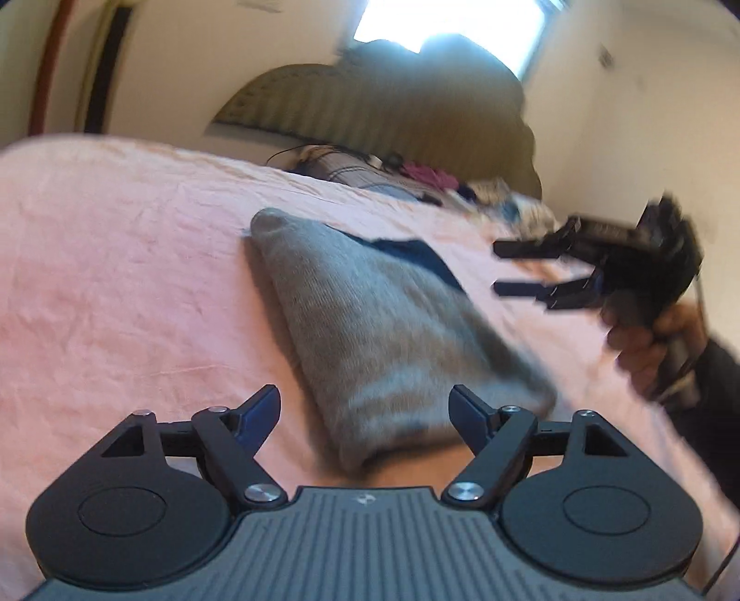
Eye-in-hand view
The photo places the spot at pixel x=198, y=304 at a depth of 8.9 in.
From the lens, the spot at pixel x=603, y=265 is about 8.6 in away.
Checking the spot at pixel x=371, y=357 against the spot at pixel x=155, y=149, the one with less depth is the spot at pixel x=371, y=357.
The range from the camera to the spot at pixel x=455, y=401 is 5.1 in.
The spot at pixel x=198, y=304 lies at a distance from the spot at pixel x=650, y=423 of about 21.2 in.
